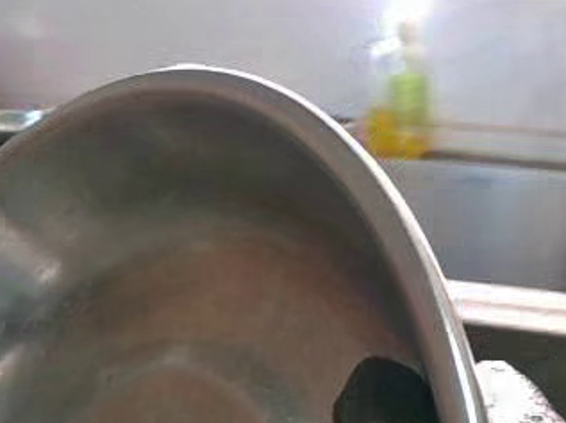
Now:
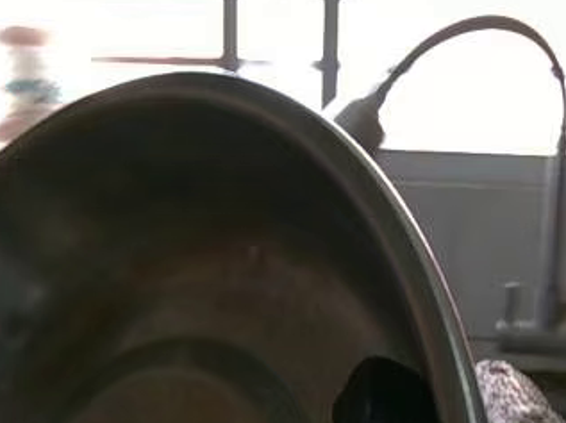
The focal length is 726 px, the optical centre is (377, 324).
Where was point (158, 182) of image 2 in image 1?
on the gripper
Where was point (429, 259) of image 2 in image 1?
on the gripper
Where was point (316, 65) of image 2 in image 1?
out of view
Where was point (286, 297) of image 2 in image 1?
moved
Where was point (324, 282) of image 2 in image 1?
moved
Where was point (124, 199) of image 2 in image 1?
on the gripper
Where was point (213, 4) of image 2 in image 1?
out of view
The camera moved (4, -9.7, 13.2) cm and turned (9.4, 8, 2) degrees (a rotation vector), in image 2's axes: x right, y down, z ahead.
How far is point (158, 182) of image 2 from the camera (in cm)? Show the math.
In image 1: it moves with the camera, so can't triangulate
Depth by eye ≈ 14.3 cm
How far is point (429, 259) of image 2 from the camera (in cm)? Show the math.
In image 1: it moves with the camera, so can't triangulate
Depth by eye ≈ 8.2 cm
